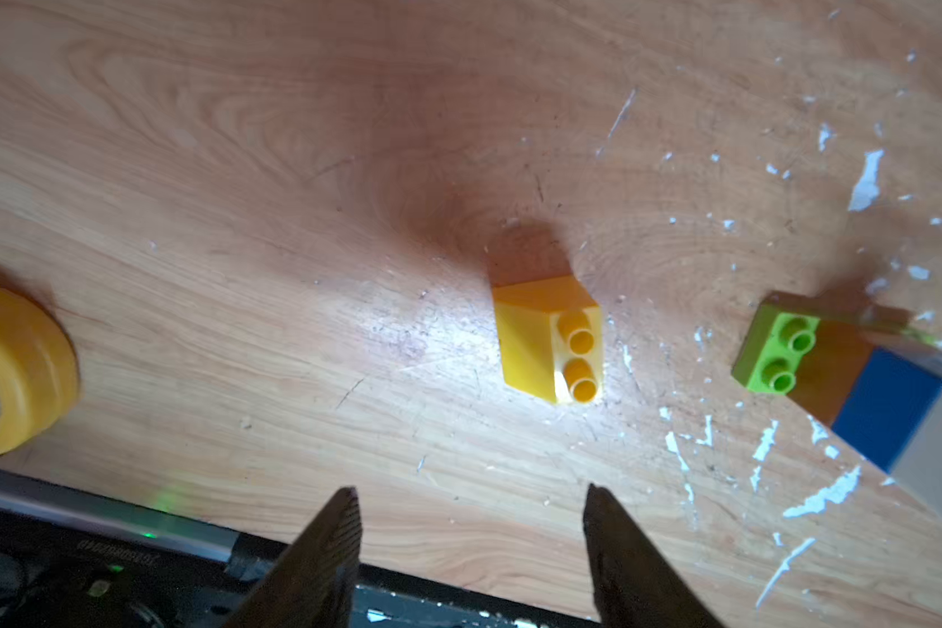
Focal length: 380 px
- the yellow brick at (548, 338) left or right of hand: right
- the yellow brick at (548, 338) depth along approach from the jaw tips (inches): 1.3
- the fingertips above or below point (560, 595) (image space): above
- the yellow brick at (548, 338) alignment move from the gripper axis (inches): 1.0 right / 1.0 up
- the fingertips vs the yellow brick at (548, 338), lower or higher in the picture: lower
